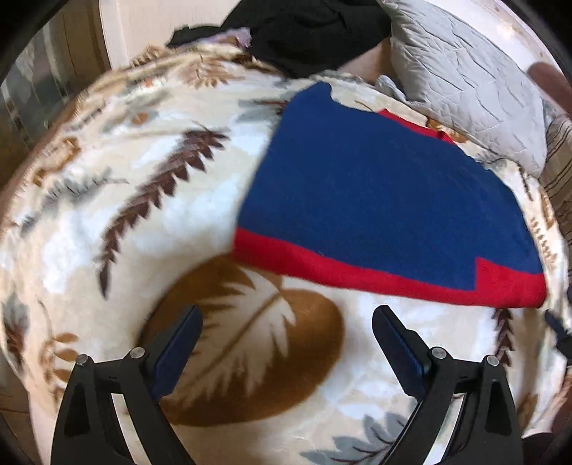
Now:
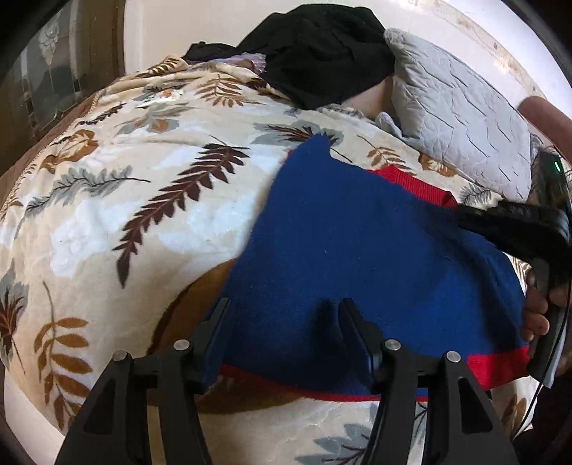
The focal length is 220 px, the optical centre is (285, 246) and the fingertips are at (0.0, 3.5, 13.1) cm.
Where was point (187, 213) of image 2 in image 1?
[163, 212]
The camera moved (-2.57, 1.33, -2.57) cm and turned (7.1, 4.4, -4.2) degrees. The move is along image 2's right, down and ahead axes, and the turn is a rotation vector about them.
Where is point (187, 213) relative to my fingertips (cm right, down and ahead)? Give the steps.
Match in image 1: (163, 212)
Lens distortion: too large to triangulate
Estimated depth ≈ 18.6 cm
Right of the camera ≈ -8.9 cm
Down from the camera ≈ -3.0 cm
Offset = (right, down, depth) − fingertips = (-8.9, -3.0, 18.6) − (0.0, 3.5, 13.1) = (-8.9, -6.5, 5.5) cm
If I closed now, would that point be between the fingertips? no
